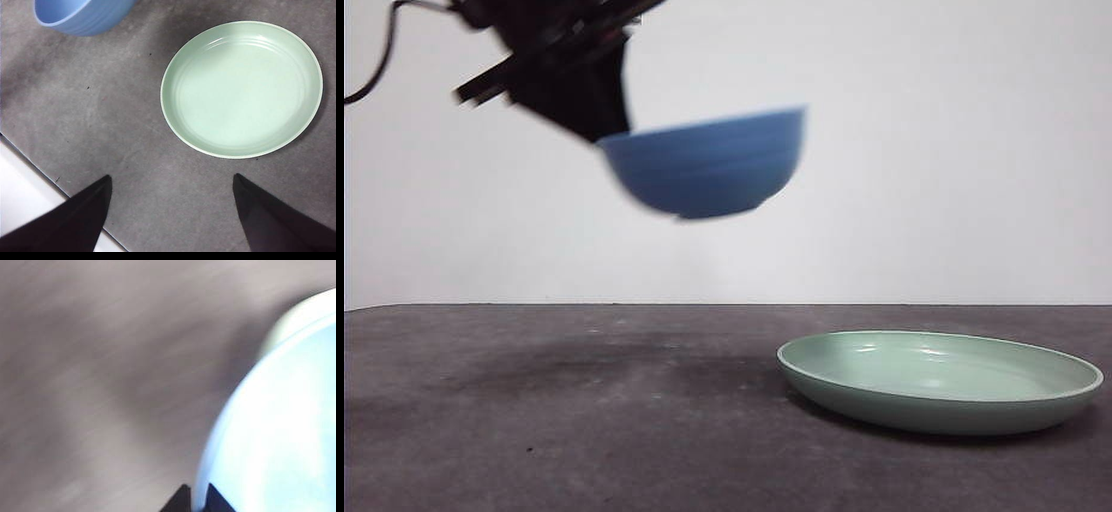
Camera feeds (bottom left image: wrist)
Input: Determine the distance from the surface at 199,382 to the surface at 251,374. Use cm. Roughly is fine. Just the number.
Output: 20
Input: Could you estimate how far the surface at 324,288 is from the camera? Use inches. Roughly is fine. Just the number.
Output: 14
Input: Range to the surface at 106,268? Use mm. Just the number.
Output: 323
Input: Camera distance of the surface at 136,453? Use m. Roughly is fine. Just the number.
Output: 0.29
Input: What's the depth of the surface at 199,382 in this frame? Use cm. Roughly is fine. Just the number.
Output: 31
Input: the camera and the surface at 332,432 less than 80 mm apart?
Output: No.
